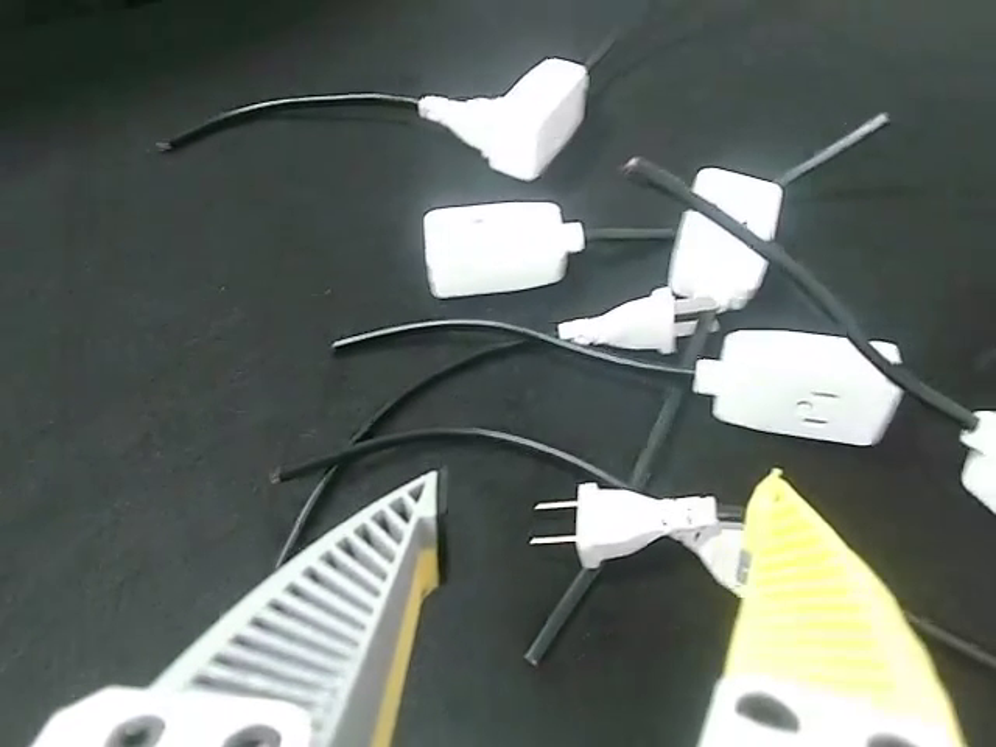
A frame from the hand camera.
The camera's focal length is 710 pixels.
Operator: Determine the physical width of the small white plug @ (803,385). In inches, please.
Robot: 1.2 in.
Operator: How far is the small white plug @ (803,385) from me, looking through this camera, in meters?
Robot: 0.208 m.
